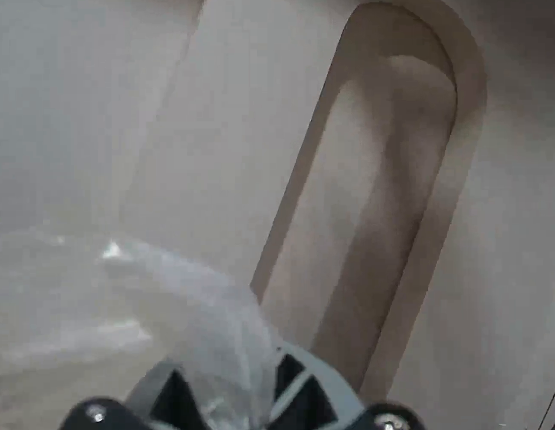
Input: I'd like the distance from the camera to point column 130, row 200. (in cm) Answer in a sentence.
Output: Point column 130, row 200 is at a depth of 129.3 centimetres.
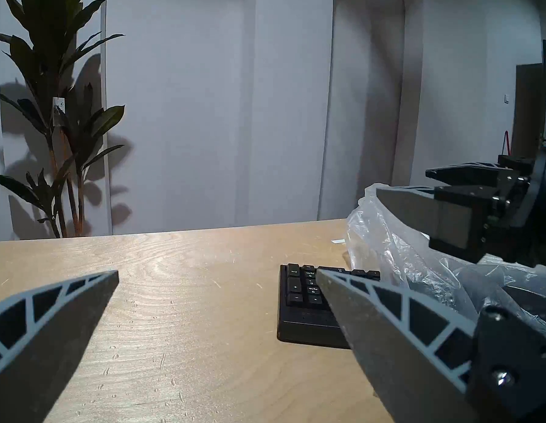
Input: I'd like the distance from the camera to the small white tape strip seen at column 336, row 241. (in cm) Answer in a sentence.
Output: The small white tape strip seen at column 336, row 241 is at a depth of 53.4 centimetres.
